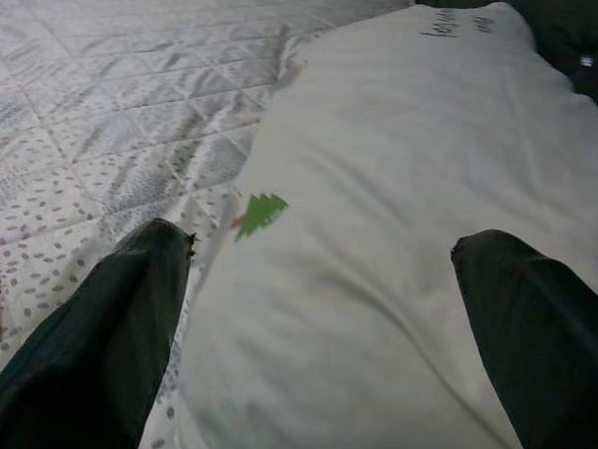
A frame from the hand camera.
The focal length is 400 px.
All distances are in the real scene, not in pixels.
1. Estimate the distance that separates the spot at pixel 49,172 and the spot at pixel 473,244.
about 0.473 metres
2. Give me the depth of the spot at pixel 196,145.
about 0.519 metres
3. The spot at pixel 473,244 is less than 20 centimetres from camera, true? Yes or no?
yes
